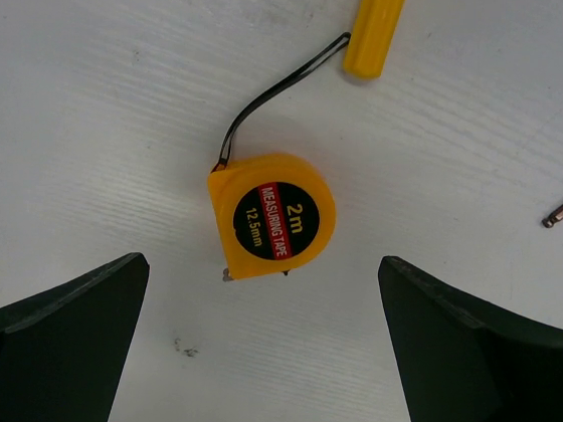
From the orange screwdriver handle at (379,20) to the yellow tape measure at (272,214) it is 9.1 cm.
The orange screwdriver handle at (379,20) is at a depth of 15.7 cm.
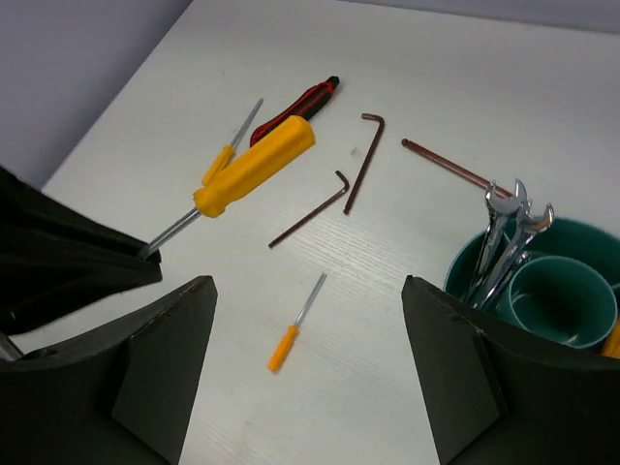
From the tub at (572,242) to the spot at (139,198) it is 53.2 cm.
The small orange screwdriver at (291,340) is at a depth of 40.4 cm.
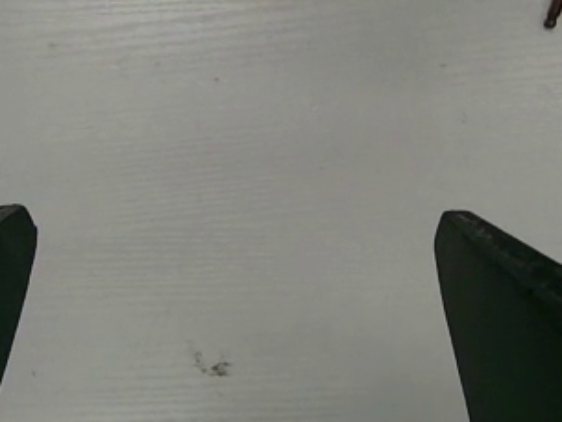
From the spot at (374,382) to the spot at (446,354) it is 3.5 cm.
The spot at (374,382) is at a depth of 33.4 cm.
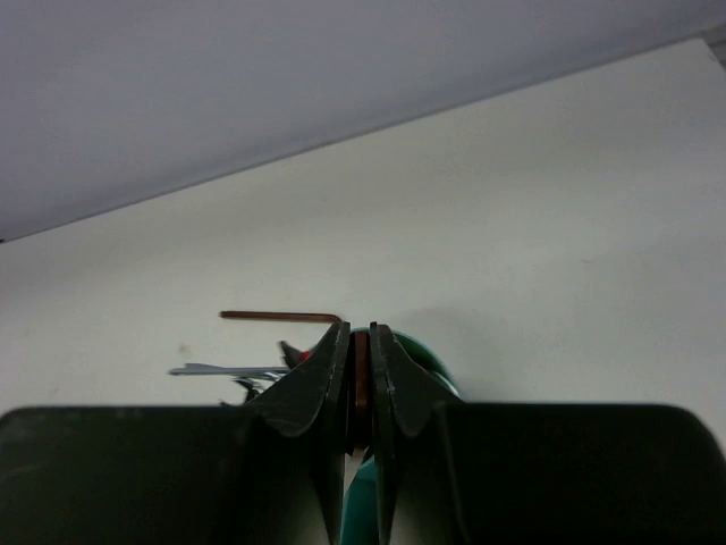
From the spot at (681,39) to the tub at (435,361) it is 47.9 cm.
The tub at (435,361) is at a depth of 31.4 cm.
